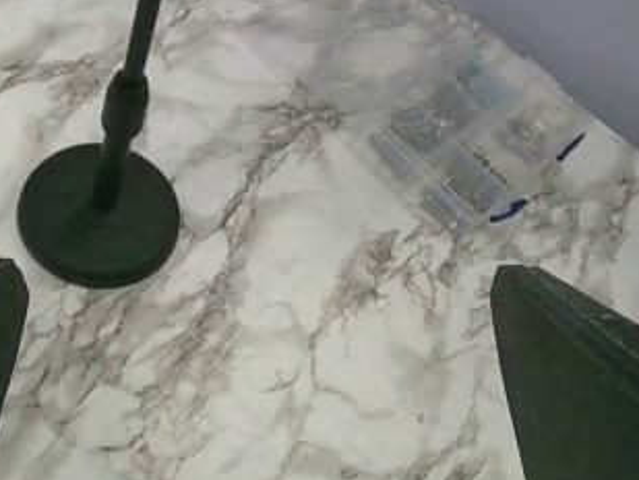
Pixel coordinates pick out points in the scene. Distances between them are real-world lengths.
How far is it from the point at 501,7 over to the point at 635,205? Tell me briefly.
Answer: Looks like 25.1 centimeters.
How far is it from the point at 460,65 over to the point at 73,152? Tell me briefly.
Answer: Looks like 40.3 centimeters.
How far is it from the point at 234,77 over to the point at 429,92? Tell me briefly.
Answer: Looks like 18.9 centimeters.
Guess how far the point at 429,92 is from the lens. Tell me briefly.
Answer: Maybe 75.2 centimeters.
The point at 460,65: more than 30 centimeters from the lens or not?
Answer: yes
